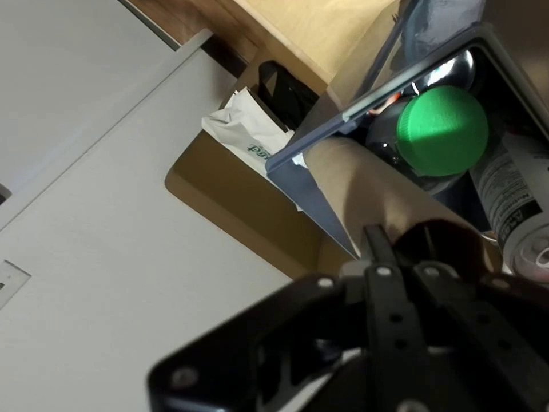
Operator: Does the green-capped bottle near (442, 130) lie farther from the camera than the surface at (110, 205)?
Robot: No
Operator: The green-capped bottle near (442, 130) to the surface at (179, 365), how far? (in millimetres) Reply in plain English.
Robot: My estimate is 232 millimeters.
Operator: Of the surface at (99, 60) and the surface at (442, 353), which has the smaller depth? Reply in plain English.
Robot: That would be the surface at (442, 353).
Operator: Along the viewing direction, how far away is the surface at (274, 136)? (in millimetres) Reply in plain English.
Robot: Somewhere near 1126 millimeters.
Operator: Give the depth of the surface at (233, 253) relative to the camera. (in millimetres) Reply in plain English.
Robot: Roughly 1318 millimeters.
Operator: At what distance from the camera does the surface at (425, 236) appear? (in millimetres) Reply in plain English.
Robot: The camera is 157 millimeters from the surface at (425, 236).
